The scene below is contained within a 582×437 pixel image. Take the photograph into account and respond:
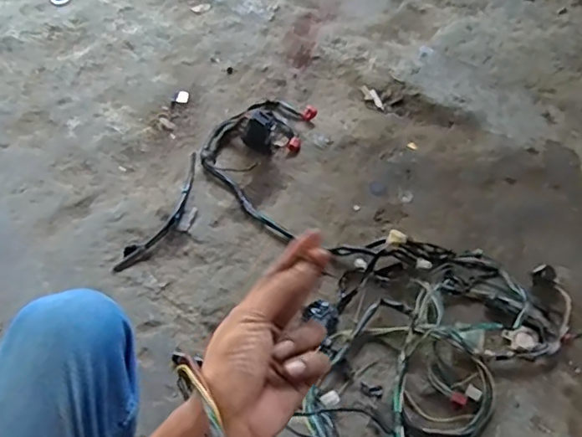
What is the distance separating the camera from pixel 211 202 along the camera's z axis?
1.025m

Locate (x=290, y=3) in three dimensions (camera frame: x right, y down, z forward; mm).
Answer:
(-1, -527, 1381)

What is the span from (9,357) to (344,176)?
718mm

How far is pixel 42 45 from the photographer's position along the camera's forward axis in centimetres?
127.6

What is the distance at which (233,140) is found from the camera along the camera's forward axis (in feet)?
3.679

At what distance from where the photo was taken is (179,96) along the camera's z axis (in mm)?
1197

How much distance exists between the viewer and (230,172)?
3.504 feet

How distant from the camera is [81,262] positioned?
36.82 inches

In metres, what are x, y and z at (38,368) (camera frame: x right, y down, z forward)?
(-0.205, 0.121, 0.455)

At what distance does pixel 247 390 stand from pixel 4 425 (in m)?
0.217

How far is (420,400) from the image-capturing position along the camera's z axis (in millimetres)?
820

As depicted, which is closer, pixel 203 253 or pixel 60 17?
pixel 203 253

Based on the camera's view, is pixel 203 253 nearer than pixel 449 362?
No

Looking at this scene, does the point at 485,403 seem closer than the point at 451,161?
Yes

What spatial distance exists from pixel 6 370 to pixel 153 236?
1.702 ft

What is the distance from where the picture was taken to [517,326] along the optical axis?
849 mm

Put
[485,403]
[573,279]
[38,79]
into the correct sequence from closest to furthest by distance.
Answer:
[485,403] → [573,279] → [38,79]

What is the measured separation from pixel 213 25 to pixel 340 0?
1.087 ft

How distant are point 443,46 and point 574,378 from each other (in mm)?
756

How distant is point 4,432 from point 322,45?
1.057 meters

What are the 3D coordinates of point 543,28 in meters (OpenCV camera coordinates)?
(0.590, -0.444, 1.312)

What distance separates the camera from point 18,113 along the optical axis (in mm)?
1148

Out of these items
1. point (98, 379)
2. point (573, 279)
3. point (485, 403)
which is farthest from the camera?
point (573, 279)
